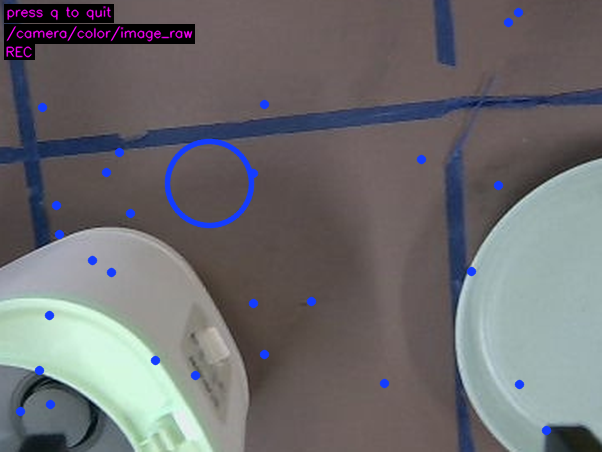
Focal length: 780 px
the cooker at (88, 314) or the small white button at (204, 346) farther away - the small white button
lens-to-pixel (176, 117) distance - 17 in
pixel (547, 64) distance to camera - 17 in
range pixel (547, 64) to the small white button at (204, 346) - 9 in
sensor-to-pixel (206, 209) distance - 18 in
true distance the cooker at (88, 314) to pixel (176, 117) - 7 in
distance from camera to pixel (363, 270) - 18 in
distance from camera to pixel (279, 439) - 19 in
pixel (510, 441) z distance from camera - 18 in
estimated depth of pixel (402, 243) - 18 in
